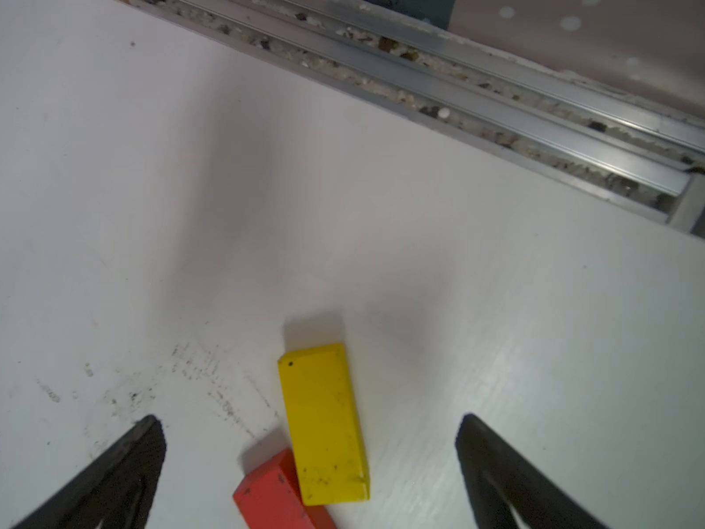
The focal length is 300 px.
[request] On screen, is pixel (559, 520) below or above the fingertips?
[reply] Below.
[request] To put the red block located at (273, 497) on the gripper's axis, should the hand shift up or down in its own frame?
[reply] Down.
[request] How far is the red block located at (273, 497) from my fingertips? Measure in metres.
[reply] Roughly 0.066m.
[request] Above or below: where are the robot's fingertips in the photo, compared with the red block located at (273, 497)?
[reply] Above.
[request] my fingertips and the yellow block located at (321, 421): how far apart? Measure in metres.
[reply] Roughly 0.039m.
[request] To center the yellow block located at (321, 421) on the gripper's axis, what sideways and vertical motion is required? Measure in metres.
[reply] Right by 0.004m, down by 0.030m.
